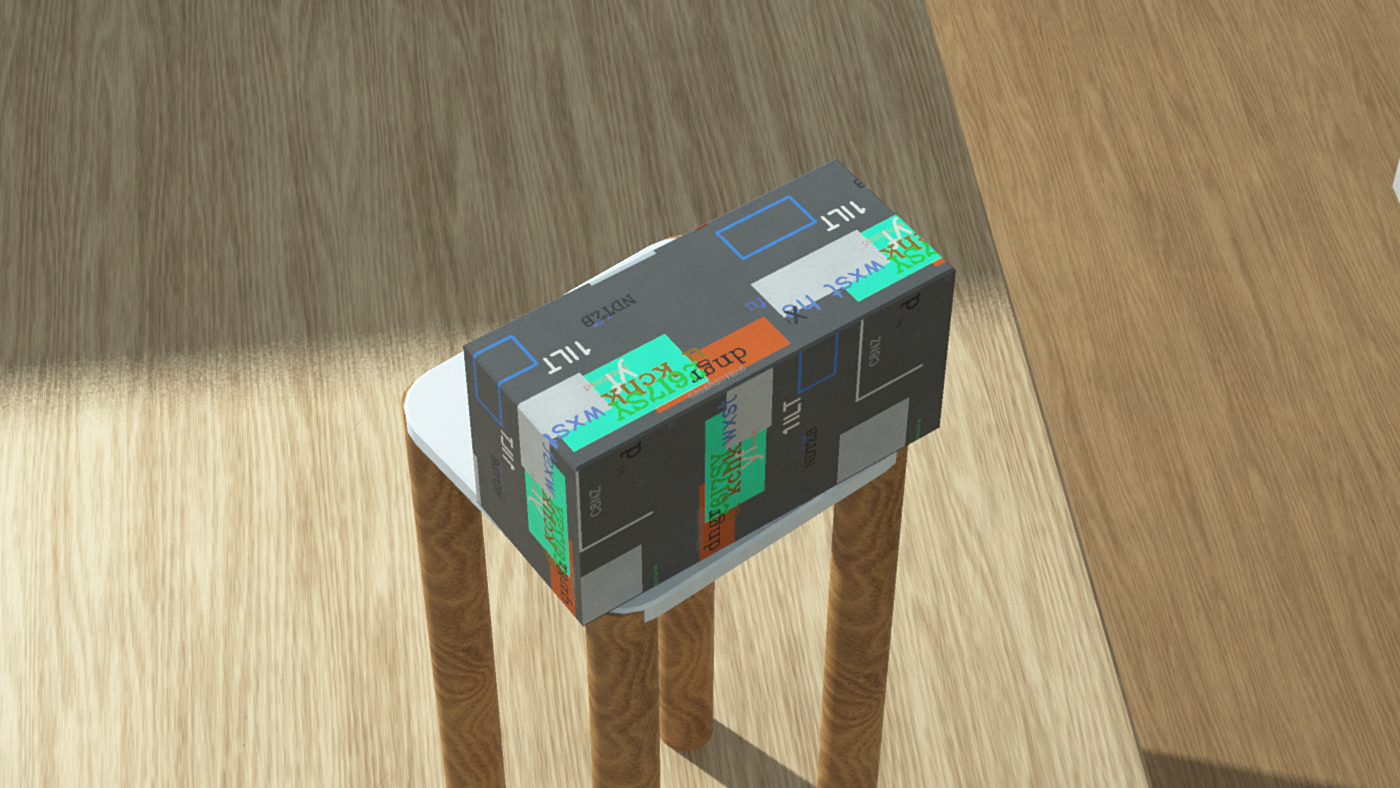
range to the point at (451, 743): 93.8 centimetres
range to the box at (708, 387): 73.2 centimetres
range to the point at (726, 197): 124.1 centimetres
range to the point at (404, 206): 123.6 centimetres
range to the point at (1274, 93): 258.0 centimetres
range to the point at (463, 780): 95.2 centimetres
